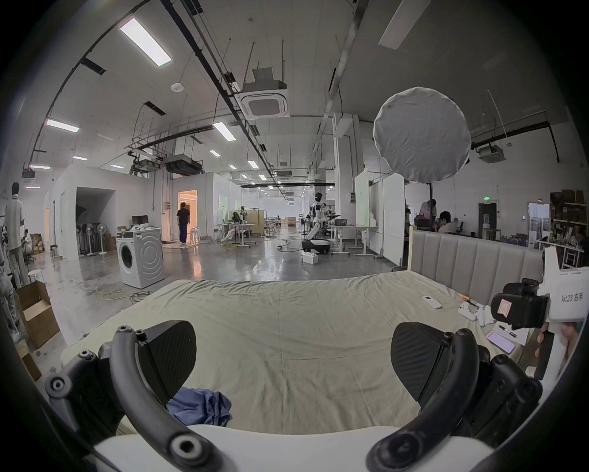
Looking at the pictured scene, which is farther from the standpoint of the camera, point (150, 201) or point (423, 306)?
point (150, 201)

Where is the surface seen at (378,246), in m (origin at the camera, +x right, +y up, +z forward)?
(1.985, -0.241, 3.866)

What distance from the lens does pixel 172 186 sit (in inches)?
251.64

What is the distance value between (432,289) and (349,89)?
5.845 m

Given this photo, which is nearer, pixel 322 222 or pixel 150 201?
pixel 322 222

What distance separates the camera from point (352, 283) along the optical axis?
1.143 m

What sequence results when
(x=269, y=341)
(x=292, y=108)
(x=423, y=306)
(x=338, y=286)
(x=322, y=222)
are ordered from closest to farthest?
1. (x=269, y=341)
2. (x=423, y=306)
3. (x=338, y=286)
4. (x=322, y=222)
5. (x=292, y=108)

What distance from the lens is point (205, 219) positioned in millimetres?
6649

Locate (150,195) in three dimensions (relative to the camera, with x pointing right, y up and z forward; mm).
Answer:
(-6261, 1796, 5740)

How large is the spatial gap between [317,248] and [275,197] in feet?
13.163

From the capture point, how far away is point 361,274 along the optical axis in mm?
2678

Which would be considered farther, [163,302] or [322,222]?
[322,222]

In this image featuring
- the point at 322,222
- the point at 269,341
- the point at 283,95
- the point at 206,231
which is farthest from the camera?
the point at 206,231

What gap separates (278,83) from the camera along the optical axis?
8.025 ft

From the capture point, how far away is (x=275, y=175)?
7.657m

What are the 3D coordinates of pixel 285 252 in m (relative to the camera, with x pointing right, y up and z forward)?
(-0.244, -0.430, 4.692)

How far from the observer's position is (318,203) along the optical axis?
4279mm

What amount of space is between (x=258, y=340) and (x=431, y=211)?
185.6cm

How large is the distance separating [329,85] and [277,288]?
19.615 feet

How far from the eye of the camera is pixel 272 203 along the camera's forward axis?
7.399 metres

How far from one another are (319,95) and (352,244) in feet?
17.020

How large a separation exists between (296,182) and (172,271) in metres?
6.105

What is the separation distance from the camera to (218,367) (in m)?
0.419
